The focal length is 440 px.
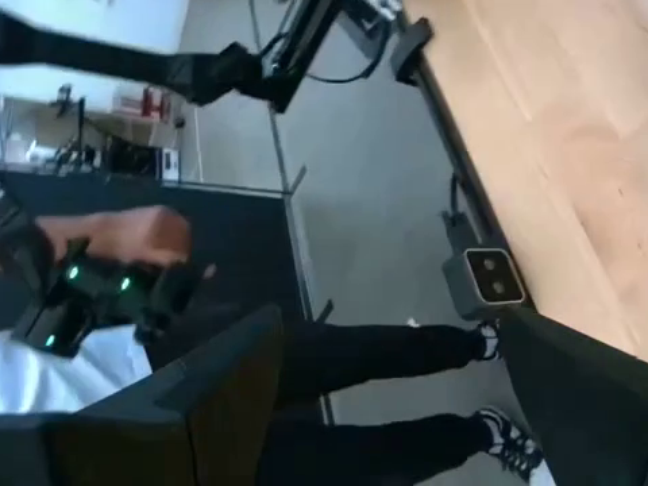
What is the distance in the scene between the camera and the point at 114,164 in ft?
16.06

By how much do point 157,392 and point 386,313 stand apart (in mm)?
1649

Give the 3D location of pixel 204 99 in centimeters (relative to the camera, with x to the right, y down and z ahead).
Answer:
(-16.7, -20.2, 62.9)

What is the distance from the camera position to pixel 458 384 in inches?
52.31

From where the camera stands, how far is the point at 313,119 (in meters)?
2.34

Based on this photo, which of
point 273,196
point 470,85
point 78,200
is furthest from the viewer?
point 273,196

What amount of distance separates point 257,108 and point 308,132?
2.979ft

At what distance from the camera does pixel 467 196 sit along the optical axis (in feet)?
1.19

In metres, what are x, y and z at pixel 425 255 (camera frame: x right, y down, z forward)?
(0.354, 0.045, 1.492)

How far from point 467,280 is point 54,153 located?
17.166 feet

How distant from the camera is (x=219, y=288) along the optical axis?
2047mm

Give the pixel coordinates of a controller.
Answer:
(104, 292)

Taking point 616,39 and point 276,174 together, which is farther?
point 276,174

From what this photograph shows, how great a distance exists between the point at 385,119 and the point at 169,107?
4461mm

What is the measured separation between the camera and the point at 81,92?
4.81 meters

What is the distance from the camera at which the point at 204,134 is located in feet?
14.45

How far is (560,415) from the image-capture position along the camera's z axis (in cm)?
7.7

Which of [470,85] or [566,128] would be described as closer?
[566,128]
